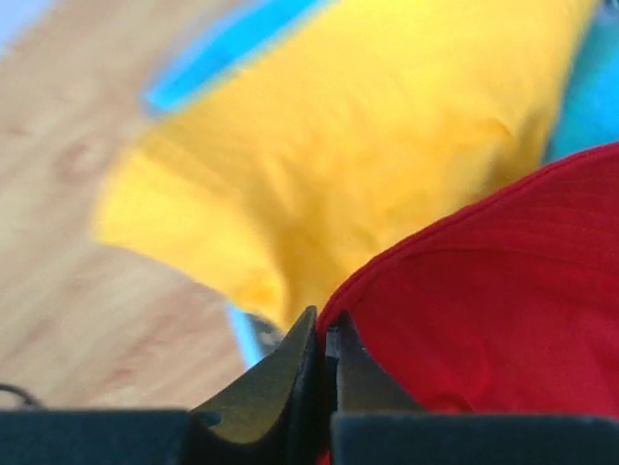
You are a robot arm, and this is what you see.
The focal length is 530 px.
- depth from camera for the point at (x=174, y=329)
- 438mm.
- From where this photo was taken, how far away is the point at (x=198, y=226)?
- 258mm.
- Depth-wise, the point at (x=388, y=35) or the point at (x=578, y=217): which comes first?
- The point at (x=578, y=217).
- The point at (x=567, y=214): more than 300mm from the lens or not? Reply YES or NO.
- NO.
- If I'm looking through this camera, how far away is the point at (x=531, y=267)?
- 174mm.
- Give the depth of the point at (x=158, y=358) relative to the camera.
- 441mm.
